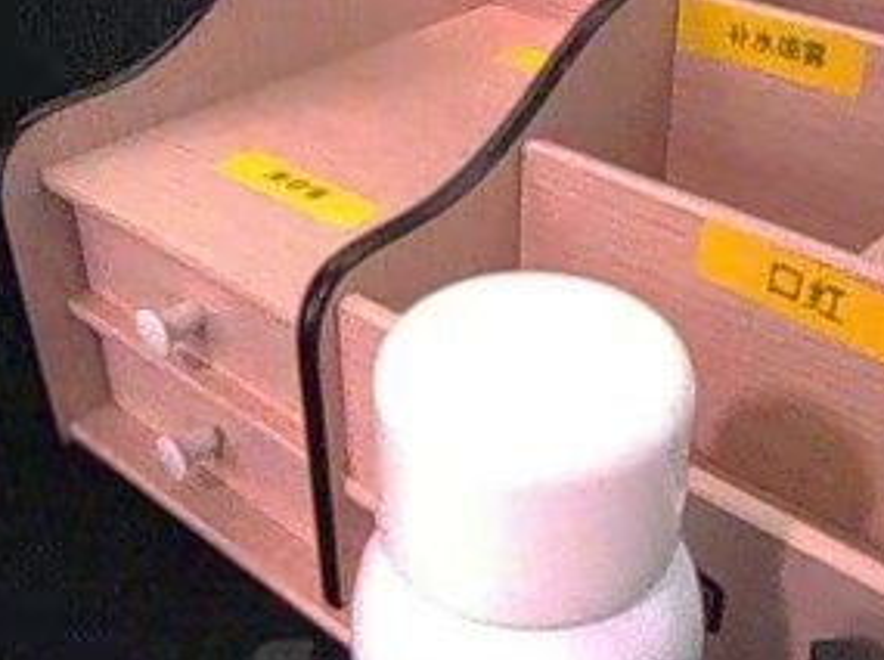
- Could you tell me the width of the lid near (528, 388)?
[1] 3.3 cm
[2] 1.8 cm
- [1] 3.3 cm
